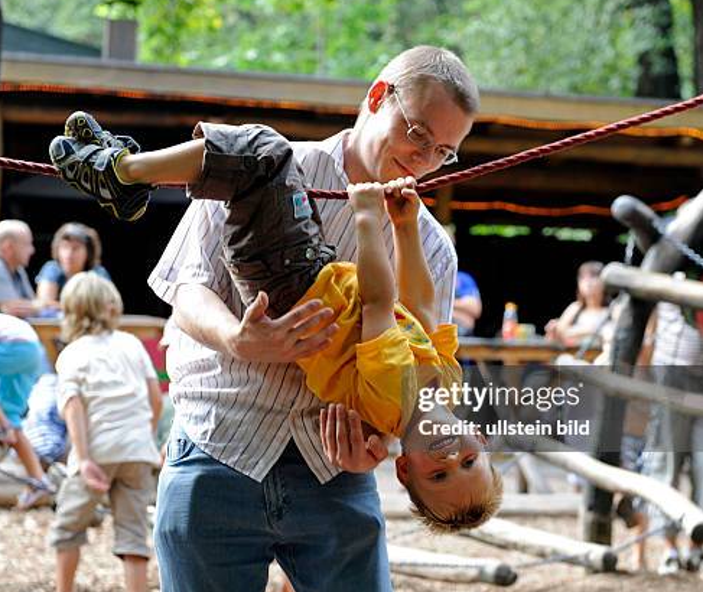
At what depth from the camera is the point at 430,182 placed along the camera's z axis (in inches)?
100

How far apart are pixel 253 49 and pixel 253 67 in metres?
0.70

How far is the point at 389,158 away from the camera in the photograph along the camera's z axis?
228cm

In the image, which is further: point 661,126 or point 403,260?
point 661,126

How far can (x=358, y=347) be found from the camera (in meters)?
2.12

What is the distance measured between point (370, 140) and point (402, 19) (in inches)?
1108

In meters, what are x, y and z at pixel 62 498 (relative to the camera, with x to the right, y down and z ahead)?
(-1.17, 0.82, 5.31)

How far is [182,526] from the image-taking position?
225 centimetres

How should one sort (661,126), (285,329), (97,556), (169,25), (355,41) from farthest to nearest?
1. (355,41)
2. (169,25)
3. (661,126)
4. (97,556)
5. (285,329)

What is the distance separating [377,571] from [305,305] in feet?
1.73

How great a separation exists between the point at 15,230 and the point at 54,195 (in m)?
5.56

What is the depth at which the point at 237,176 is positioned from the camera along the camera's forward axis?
6.90 ft

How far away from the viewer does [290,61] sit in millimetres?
29338

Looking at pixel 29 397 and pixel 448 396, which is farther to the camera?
pixel 29 397

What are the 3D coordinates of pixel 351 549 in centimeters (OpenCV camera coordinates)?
(0, 44, 228)

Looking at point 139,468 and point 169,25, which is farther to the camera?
point 169,25

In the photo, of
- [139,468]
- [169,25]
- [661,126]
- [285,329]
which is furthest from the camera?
[169,25]

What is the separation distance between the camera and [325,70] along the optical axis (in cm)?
2870

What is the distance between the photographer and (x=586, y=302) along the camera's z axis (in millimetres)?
10146

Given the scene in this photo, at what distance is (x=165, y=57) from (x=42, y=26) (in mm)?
18456

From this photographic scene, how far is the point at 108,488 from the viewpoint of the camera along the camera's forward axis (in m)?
5.35

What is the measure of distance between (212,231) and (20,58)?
8486 millimetres

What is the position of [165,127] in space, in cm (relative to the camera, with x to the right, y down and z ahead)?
(-168, -152, 1184)
